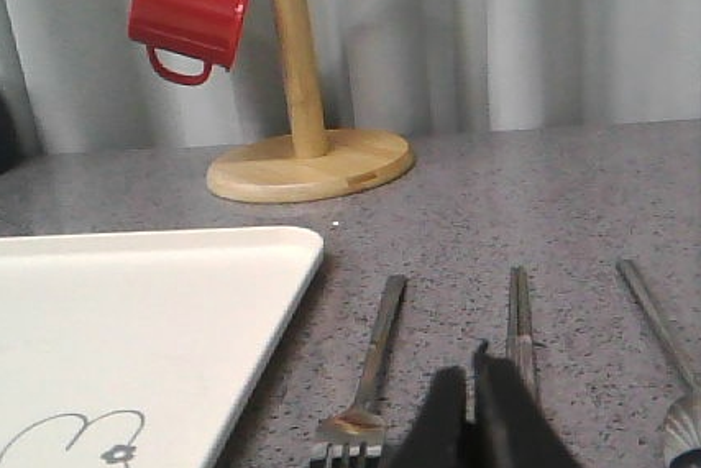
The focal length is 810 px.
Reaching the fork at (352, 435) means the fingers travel 0.039 metres left, 0.091 metres down and 0.121 metres forward.
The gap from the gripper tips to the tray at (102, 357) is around 0.288 metres.
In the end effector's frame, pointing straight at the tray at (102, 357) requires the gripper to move down.
